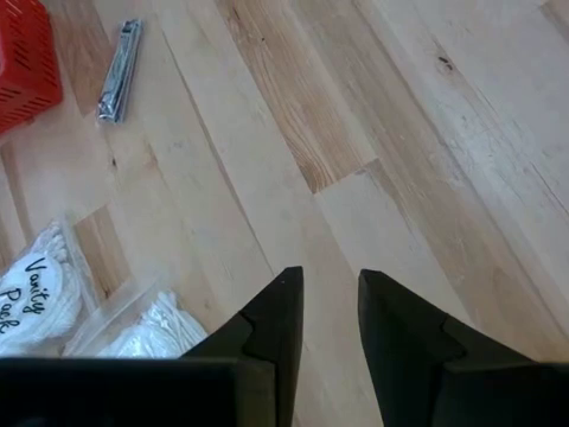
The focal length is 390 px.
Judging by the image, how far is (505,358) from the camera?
0.058 m

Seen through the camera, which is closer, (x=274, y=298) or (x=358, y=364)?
(x=274, y=298)

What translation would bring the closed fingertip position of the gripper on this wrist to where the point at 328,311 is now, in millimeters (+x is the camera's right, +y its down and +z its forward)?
(12, 37, 111)

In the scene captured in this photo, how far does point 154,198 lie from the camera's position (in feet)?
0.884

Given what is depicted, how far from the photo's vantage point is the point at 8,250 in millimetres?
311

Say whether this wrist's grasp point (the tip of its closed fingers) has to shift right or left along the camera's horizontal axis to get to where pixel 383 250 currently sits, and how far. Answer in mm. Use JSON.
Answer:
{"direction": "right", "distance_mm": 42}

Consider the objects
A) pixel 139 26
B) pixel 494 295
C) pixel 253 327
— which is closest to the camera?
pixel 253 327

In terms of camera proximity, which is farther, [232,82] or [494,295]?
[232,82]

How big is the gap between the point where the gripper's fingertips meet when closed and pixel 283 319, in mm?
39

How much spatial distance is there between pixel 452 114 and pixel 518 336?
12.0 centimetres

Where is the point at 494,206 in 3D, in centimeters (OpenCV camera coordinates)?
(11.0, -0.3, 19.7)

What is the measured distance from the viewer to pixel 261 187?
24.3cm

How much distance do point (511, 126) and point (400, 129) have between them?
57mm

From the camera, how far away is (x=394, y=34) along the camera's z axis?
226 mm

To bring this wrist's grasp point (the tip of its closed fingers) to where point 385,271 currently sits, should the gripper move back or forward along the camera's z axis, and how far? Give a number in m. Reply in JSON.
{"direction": "forward", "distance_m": 0.103}

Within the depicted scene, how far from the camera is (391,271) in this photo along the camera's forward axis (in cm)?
21.1

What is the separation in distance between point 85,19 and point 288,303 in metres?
0.331

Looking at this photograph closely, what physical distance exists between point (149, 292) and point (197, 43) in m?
0.176

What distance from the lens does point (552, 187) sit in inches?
7.46

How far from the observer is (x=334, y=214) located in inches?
8.88

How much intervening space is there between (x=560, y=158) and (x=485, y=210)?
0.144 feet

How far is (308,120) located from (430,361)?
195mm

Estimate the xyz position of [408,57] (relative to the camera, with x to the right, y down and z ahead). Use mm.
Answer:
(72, -90, 221)

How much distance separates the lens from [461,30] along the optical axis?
21.3 centimetres

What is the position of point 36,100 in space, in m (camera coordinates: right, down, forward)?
(-0.188, -0.086, 0.294)

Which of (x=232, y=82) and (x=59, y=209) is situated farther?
(x=59, y=209)

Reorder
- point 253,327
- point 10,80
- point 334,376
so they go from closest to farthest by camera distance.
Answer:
1. point 253,327
2. point 334,376
3. point 10,80
